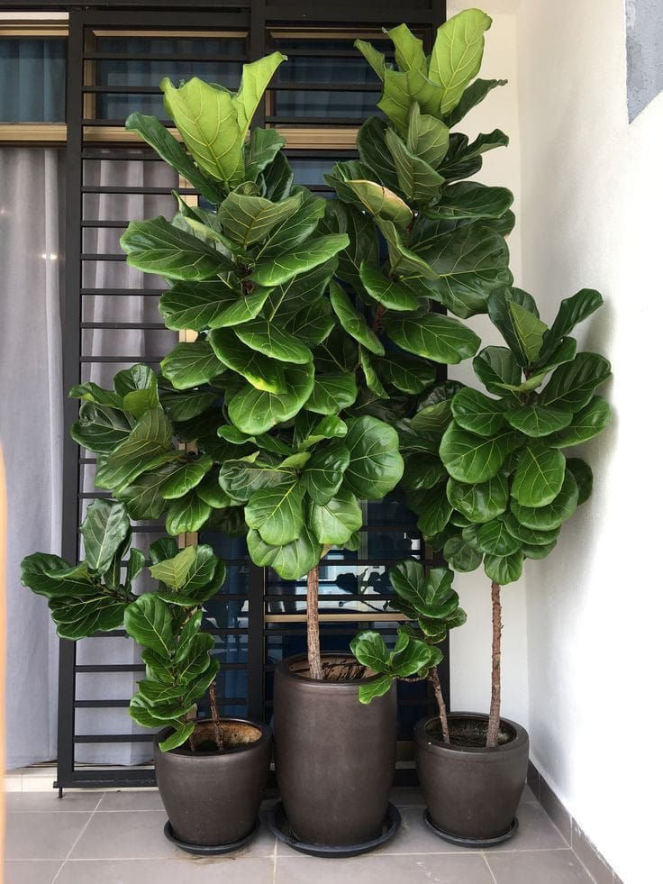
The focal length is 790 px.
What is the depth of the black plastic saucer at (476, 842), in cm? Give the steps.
Edge pixels: (423, 820), (517, 829)
Actual size ~ 30.0 cm
Size in the image = sqrt((517 - 423)**2 + (829 - 820)**2) = 94 px
Distance from the camera = focal length * actual size / size in the image = 790 * 30.0 / 94 = 252.1 cm
